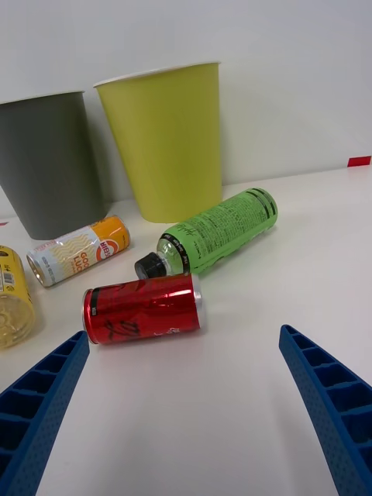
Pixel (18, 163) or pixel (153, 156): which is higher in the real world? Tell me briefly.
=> It's pixel (18, 163).
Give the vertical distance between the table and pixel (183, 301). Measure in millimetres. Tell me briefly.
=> Its height is 43 millimeters.
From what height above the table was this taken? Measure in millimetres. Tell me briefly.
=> It's 201 millimeters up.
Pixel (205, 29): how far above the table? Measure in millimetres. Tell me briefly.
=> It's 285 millimeters up.
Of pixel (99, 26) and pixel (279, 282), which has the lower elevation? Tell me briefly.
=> It's pixel (279, 282).
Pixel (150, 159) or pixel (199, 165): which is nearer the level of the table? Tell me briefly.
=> It's pixel (199, 165).
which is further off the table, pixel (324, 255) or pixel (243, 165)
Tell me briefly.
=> It's pixel (243, 165).
